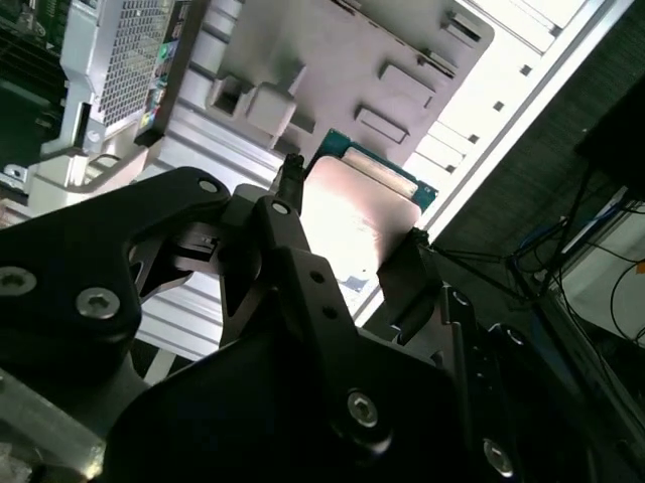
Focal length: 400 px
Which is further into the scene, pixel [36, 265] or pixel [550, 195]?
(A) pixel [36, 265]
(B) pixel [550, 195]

(B) pixel [550, 195]

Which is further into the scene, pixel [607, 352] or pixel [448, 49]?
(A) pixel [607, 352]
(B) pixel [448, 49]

(A) pixel [607, 352]

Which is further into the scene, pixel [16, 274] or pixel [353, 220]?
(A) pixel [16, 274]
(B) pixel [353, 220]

(B) pixel [353, 220]

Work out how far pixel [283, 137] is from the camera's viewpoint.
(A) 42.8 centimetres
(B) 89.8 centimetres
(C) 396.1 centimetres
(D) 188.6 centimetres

(A) 42.8 centimetres

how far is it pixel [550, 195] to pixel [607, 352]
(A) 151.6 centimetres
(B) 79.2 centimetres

(B) 79.2 centimetres

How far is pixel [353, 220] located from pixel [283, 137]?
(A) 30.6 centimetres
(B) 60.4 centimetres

(A) 30.6 centimetres

